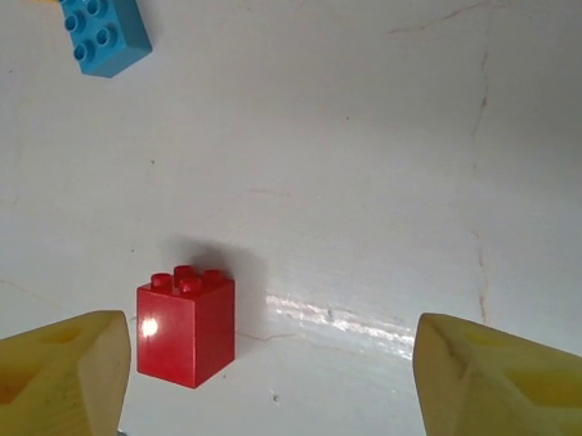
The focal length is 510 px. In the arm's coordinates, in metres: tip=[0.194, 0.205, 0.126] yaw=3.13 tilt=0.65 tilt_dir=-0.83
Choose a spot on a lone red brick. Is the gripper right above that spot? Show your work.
Lone red brick: pixel (187, 328)
Going straight down, the gripper lands at: (407, 241)
Offset right in the image ≈ -0.083 m
Offset up in the image ≈ -0.039 m
Image right, in the arm's axes = (cos(yaw), sin(yaw)) = (cos(3.13), sin(3.13)) = (-1.000, 0.012)
Image up, in the arm's axes = (-sin(yaw), cos(yaw)) = (-0.012, -1.000)
Move = offset right × image right + offset up × image up = -0.083 × (-1.000, 0.012) + (-0.039) × (-0.012, -1.000) = (0.083, 0.038) m
New position = tip + move = (0.194, 0.205) + (0.083, 0.038) = (0.277, 0.243) m
Length of the move = √(0.083² + 0.038²) = 0.091 m
Lined up (within 0.02 m)? 0.091 ≥ 0.02, so no
